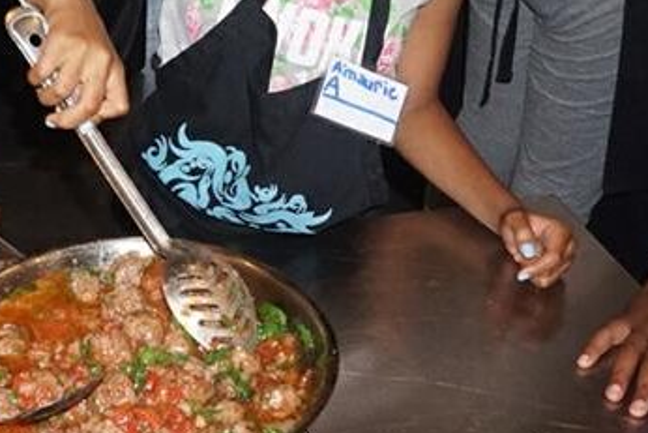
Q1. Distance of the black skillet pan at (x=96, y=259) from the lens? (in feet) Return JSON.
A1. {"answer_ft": 5.5}

